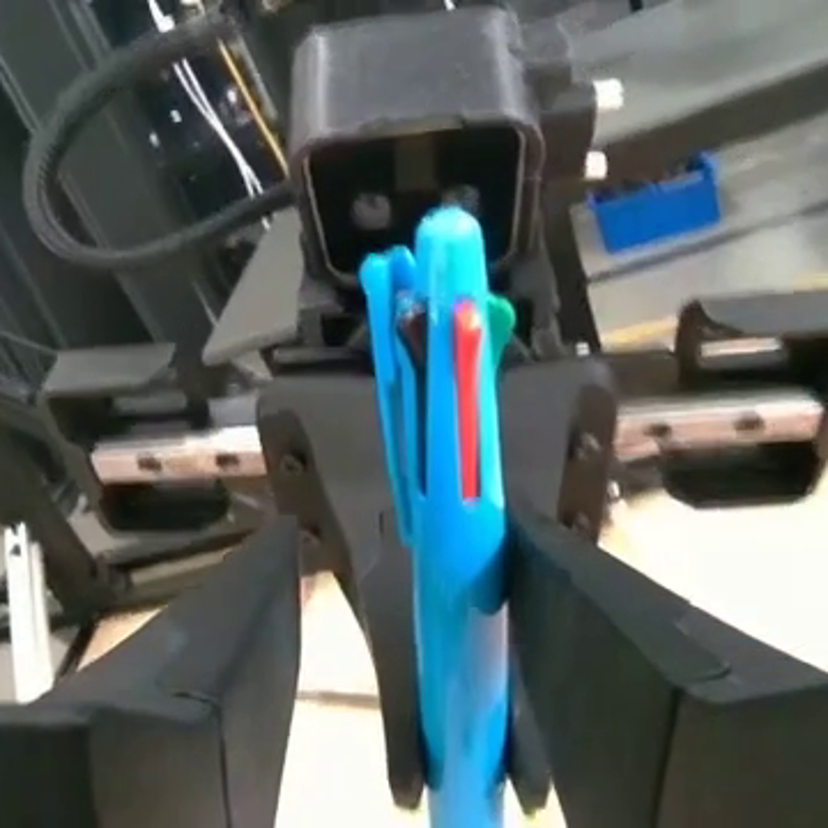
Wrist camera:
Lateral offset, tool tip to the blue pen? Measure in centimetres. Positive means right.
0.4

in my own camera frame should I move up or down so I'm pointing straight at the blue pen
up

